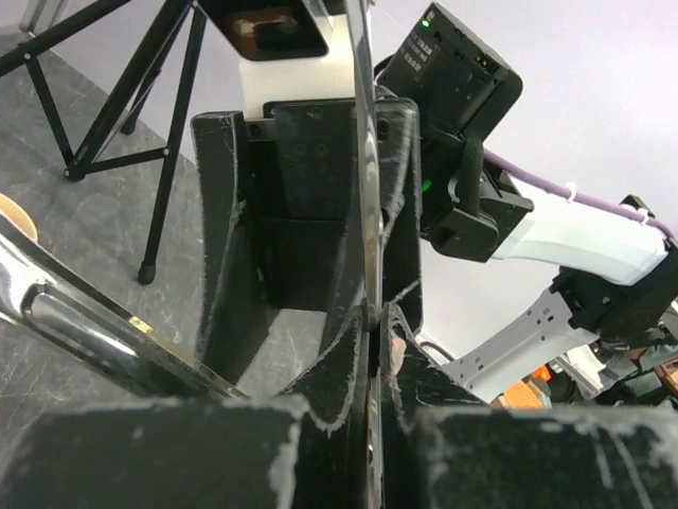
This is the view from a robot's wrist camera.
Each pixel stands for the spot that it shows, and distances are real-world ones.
[request] What distance separates the point at (x=491, y=85) from the point at (x=93, y=156)? Reply in plain English.
[reply] Roughly 19.2 in.
[request] Find out if the point at (x=309, y=350) is farther than 60 in from the camera
[reply] No.
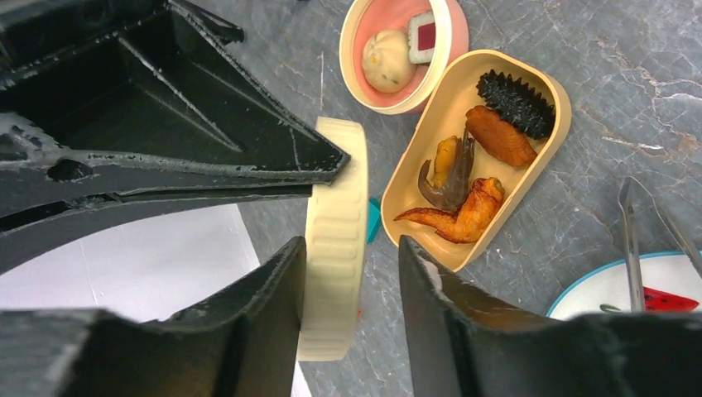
[request] What distance separates the point at (x=333, y=213) from the point at (x=658, y=98)? Reply in plain English.
[reply] Roughly 9.6 in.
[request] Find out if the point at (x=485, y=90) is farther than 30 in from the camera
[reply] No.
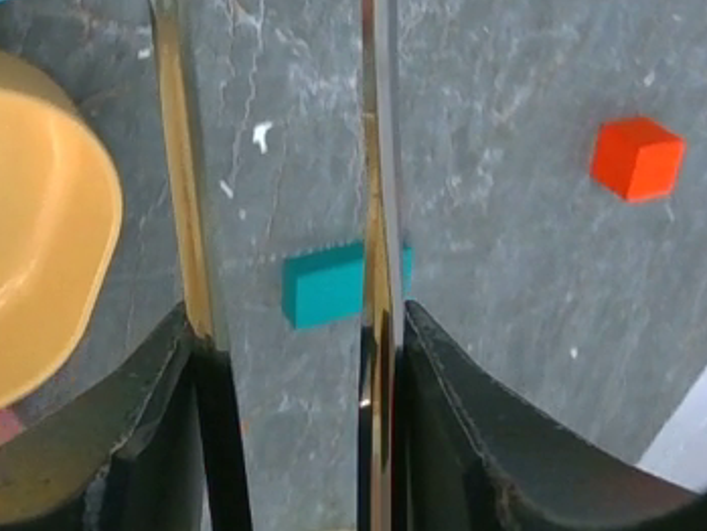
[request] What distance separates the point at (x=315, y=465) from the point at (x=416, y=110)? Reply in plain English.
[reply] Roughly 6.9 in.
[request] Find out if the point at (x=13, y=501) is farther than 1.6 in from the camera
[reply] Yes.
